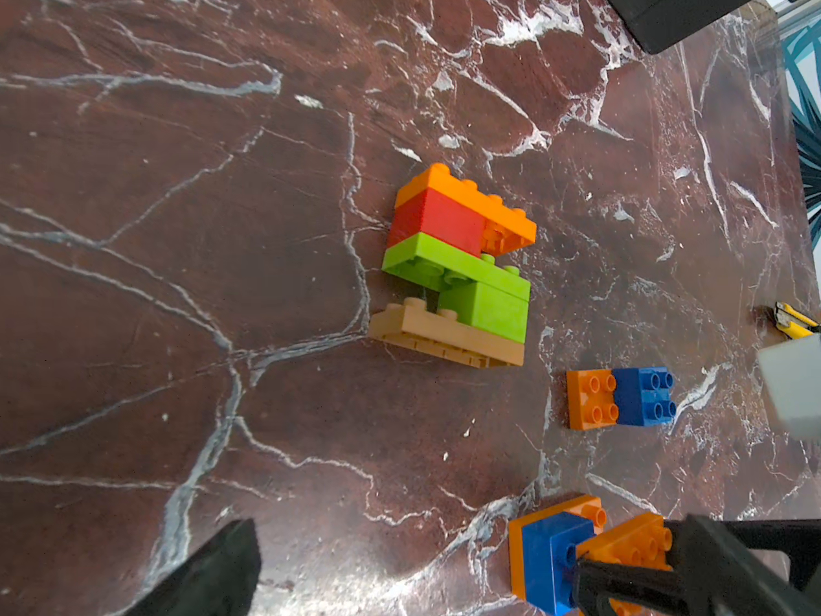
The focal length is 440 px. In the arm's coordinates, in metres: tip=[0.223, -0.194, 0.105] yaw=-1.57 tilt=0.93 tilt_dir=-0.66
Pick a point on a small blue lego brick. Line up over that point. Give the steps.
Small blue lego brick: pixel (643, 386)
Spot straight below the gripper: (310, 473)
Offset right in the picture ≈ 0.184 m
Offset up in the picture ≈ 0.031 m
Picture right, in the arm's axes = (cos(yaw), sin(yaw)) = (cos(-1.57), sin(-1.57)) = (0.001, -1.000)
Picture up, in the arm's axes = (-sin(yaw), cos(yaw)) = (1.000, 0.001)
Move = offset right × picture right + offset up × picture up = 0.184 × (0.001, -1.000) + 0.031 × (1.000, 0.001) = (0.031, -0.184) m
Target = tip + move = (0.223, -0.194) + (0.031, -0.184) = (0.254, -0.378) m
Distance to move = √(0.031² + (-0.184)²) = 0.187 m
Lined up before the move (within 0.02 m)? 0.187 ≥ 0.02, so no
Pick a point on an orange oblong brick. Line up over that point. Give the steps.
Orange oblong brick: pixel (592, 383)
Spot straight below the gripper: (310, 473)
Offset right in the picture ≈ 0.157 m
Offset up in the picture ≈ 0.033 m
Picture right, in the arm's axes = (cos(yaw), sin(yaw)) = (cos(-1.57), sin(-1.57)) = (0.001, -1.000)
Picture up, in the arm's axes = (-sin(yaw), cos(yaw)) = (1.000, 0.001)
Move = offset right × picture right + offset up × picture up = 0.157 × (0.001, -1.000) + 0.033 × (1.000, 0.001) = (0.033, -0.157) m
Target = tip + move = (0.223, -0.194) + (0.033, -0.157) = (0.256, -0.351) m
Distance to move = √(0.033² + (-0.157)²) = 0.160 m
Lined up before the move (within 0.02 m)? 0.160 ≥ 0.02, so no
